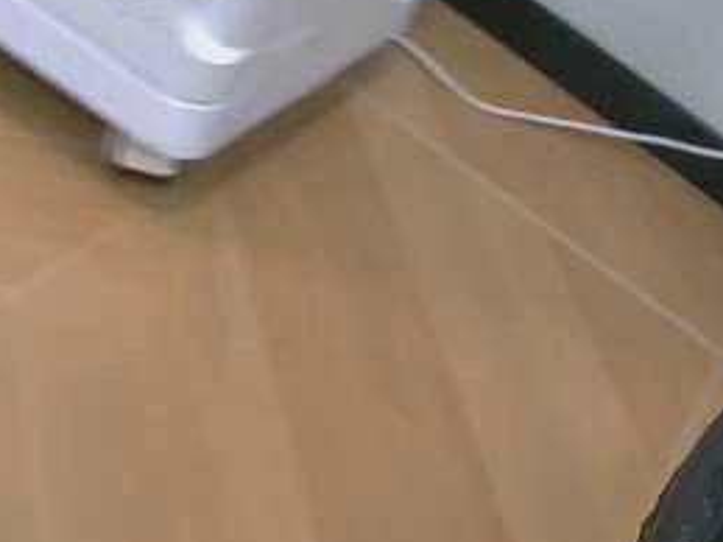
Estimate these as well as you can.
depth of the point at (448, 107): 103.4 centimeters
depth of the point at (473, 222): 92.6 centimeters
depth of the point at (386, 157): 94.2 centimeters
